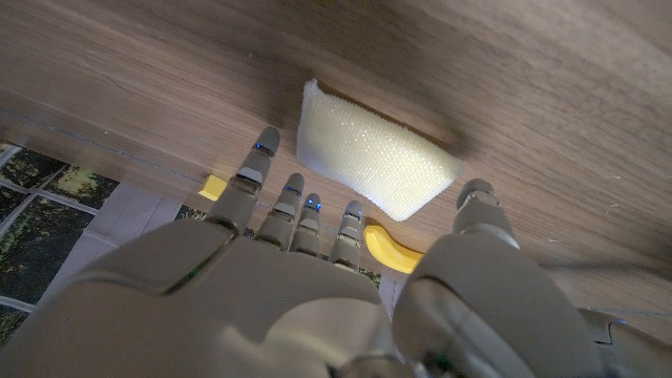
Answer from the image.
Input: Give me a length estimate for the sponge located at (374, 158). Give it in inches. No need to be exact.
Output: Approx. 4 inches
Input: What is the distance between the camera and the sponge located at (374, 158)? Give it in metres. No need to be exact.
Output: Approx. 0.15 metres
